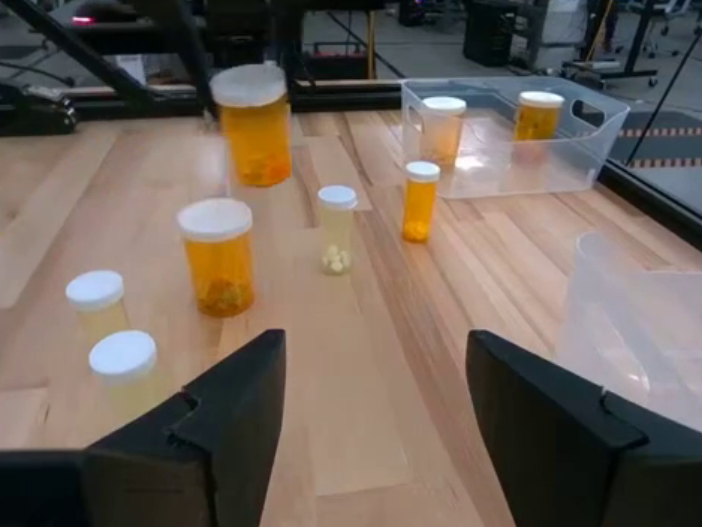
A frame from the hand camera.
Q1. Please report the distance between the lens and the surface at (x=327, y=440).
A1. 10 inches or so.

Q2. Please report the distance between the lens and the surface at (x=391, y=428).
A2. 10 inches or so.

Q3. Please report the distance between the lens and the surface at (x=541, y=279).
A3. 15 inches or so.

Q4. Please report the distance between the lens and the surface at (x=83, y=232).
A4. 16 inches or so.

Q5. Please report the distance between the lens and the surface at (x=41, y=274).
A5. 14 inches or so.

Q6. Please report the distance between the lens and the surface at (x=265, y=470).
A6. 3 inches or so.

